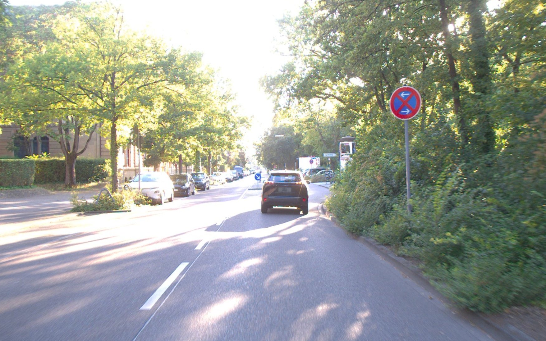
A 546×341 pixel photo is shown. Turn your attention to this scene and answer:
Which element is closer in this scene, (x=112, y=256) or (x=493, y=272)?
(x=493, y=272)

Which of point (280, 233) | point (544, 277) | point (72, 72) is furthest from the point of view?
point (72, 72)

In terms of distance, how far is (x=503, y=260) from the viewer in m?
5.46

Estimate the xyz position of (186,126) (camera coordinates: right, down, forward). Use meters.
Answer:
(-6.27, -3.06, 36.57)

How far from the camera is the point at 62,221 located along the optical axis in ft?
53.1

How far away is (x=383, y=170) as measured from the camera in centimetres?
1305

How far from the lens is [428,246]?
729cm

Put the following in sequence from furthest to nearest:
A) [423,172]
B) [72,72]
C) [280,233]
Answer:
[72,72]
[280,233]
[423,172]

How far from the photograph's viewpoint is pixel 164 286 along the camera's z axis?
6708 millimetres

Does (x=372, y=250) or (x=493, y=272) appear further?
(x=372, y=250)

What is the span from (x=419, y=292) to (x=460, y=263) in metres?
0.64

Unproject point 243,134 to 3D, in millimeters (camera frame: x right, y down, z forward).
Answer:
(-3441, -3990, 58447)

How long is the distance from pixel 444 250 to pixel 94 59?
19.2m

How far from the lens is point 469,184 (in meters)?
8.98

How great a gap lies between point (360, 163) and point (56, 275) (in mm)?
10561

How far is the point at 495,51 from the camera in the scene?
12363 mm

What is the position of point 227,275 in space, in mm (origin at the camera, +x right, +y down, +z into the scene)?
(-675, 1483, 7468)

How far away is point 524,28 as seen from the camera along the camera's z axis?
723 centimetres

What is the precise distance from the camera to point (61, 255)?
31.4ft

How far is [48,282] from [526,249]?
629 cm

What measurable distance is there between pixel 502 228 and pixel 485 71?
6746mm

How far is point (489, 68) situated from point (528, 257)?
723 cm

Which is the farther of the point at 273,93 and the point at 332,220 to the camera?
the point at 273,93
